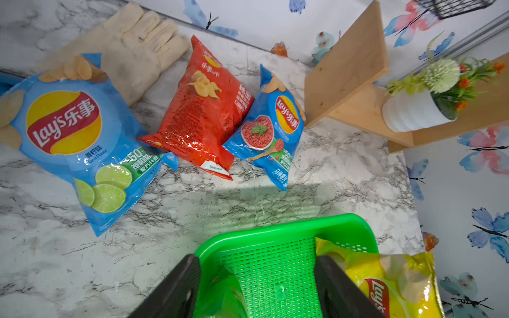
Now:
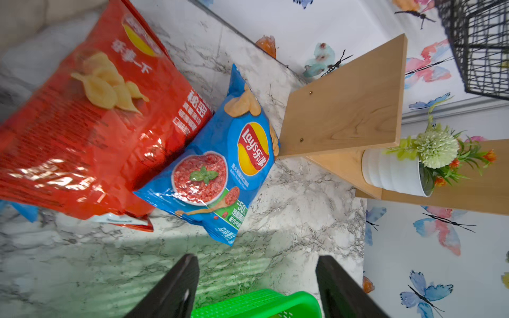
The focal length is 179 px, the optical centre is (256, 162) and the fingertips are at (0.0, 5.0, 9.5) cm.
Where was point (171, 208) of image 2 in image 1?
[243, 155]
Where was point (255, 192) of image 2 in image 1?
[295, 148]
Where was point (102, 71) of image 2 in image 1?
[200, 78]
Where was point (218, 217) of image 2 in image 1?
[273, 159]
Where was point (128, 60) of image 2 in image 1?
[209, 71]
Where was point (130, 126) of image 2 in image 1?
[215, 106]
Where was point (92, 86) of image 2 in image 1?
[197, 86]
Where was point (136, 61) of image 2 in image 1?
[212, 71]
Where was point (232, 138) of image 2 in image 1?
[271, 106]
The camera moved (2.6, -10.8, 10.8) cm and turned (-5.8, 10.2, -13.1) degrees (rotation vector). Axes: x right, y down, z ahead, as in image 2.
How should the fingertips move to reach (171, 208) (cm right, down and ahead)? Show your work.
In image 1: (243, 155)
Lens distortion: small
Without the rotation = (243, 155) rotated by (5.8, -10.2, 13.1) degrees = (214, 130)
Shift in y = 130 - 208 = -78 px
Pixels from centre = 130 - 162 = -32 px
Depth = (focal length · move down - pixels from centre · move ahead) / shift = (179 · (-10.8) - (-32) · 10.8) / (-78) = (-1933.2 - (-345.6)) / (-78) = -1587.6 / (-78) = 20.4 cm
Right of the camera ≈ -9.7 cm
Down from the camera ≈ 4.9 cm
From the fingertips = (right, down, depth) - fingertips = (-9.7, 4.9, 20.4) - (0.0, 5.0, 9.5) = (-9.7, -0.1, 10.9) cm
Between the fingers? no
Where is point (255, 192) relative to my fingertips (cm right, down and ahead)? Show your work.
In image 1: (295, 148)
Lens distortion: small
Without the rotation = (295, 148) rotated by (5.8, -10.2, 13.1) degrees = (267, 136)
Shift in y = 136 - 192 = -56 px
Pixels from centre = 136 - 162 = -26 px
Depth = (focal length · move down - pixels from centre · move ahead) / shift = (179 · (-10.8) - (-26) · 10.8) / (-56) = (-1933.2 - (-280.8)) / (-56) = -1652.4 / (-56) = 29.5 cm
Right of the camera ≈ -0.1 cm
Down from the camera ≈ 4.8 cm
From the fingertips = (right, down, depth) - fingertips = (-0.1, 4.8, 29.5) - (0.0, 5.0, 9.5) = (-0.1, -0.2, 20.0) cm
Between the fingers? no
